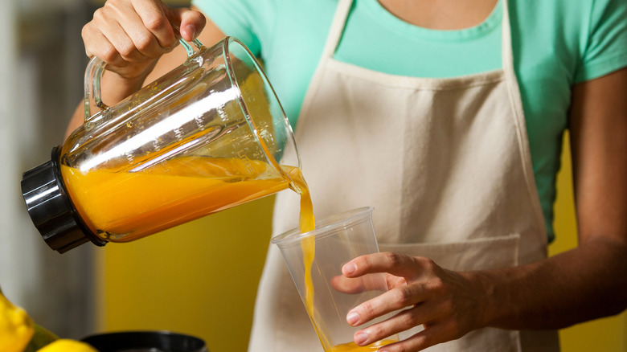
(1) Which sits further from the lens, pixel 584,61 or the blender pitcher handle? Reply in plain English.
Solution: Pixel 584,61 is deeper.
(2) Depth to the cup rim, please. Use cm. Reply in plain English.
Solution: Roughly 79.5 centimetres from the viewpoint.
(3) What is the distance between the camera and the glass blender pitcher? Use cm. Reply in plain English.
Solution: The depth is 77.3 centimetres.
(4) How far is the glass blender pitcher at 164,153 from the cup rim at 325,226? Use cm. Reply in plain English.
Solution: Estimated: 15.2 centimetres.
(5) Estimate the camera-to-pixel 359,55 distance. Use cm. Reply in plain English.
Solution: Close to 104.2 centimetres.
